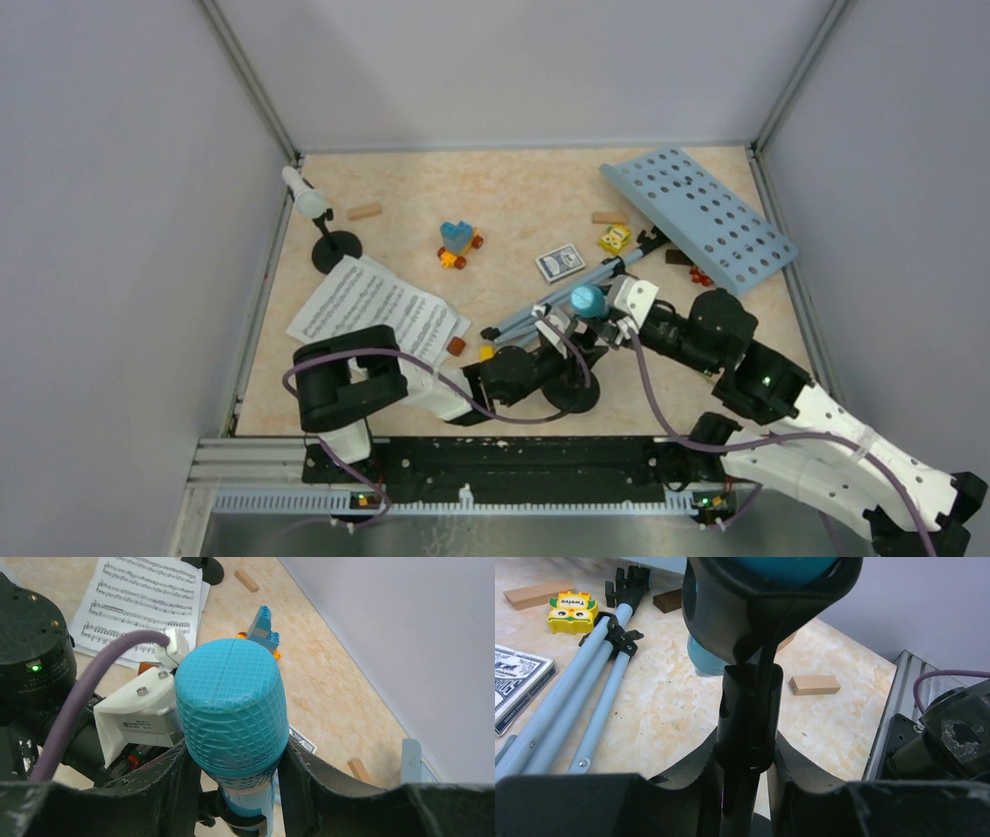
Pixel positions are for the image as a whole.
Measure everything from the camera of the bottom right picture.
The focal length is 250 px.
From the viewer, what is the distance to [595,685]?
0.28 meters

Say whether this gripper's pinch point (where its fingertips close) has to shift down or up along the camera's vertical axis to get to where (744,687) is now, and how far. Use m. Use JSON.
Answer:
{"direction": "up", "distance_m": 0.022}

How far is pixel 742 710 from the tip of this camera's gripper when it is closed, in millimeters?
69

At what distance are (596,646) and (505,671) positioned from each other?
0.288ft

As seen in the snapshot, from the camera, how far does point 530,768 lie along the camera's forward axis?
0.18 m

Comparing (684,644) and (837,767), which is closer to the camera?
(837,767)

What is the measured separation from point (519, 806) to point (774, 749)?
3.28 inches

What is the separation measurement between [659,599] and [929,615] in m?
0.48

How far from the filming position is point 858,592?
0.50 m

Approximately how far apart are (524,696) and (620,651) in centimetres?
10.2

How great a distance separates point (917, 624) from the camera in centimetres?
48.2

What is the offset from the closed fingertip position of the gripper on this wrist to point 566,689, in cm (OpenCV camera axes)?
(-15.6, -2.6, 6.6)

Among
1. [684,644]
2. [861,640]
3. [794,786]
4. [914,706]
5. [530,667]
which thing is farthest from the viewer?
[861,640]

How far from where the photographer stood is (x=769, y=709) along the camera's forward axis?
0.275 feet

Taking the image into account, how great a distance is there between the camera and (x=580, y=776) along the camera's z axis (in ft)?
0.11

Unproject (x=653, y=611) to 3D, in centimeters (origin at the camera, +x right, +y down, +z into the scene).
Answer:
(-14.5, -13.3, 39.1)

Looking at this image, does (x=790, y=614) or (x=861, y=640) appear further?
(x=861, y=640)

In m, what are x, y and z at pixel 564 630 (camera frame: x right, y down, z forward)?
(-0.231, -0.084, 0.317)

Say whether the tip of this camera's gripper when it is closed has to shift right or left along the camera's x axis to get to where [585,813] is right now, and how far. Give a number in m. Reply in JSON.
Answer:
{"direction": "left", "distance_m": 0.020}

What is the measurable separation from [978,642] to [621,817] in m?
0.61

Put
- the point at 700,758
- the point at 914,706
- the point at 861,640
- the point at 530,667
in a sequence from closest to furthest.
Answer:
the point at 700,758 < the point at 530,667 < the point at 914,706 < the point at 861,640

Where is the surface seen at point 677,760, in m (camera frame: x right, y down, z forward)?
(-0.071, 0.065, 0.257)

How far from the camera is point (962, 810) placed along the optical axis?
0.03m

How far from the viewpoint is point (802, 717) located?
1.111 feet

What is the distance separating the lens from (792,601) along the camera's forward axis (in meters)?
0.06

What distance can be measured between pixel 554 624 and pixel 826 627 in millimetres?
446
